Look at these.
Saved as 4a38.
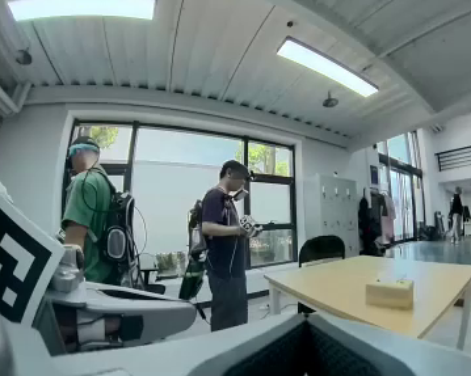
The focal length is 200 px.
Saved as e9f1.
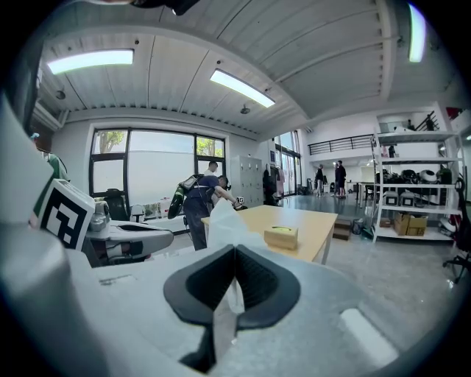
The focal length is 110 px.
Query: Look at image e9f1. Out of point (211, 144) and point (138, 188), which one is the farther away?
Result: point (211, 144)
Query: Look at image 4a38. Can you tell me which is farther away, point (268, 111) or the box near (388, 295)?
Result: point (268, 111)
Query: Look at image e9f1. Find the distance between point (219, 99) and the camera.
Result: approx. 1.81 m
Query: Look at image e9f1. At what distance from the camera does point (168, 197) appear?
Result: approx. 2.35 m
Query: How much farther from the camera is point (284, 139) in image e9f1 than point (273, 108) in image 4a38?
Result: 1.87 m
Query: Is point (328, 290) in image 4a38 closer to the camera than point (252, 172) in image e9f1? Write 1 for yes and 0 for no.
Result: 1
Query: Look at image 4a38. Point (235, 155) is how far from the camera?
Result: approx. 3.16 m
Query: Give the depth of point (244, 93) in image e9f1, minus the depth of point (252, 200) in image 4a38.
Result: -1.72 m
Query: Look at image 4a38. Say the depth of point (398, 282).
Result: approx. 0.47 m
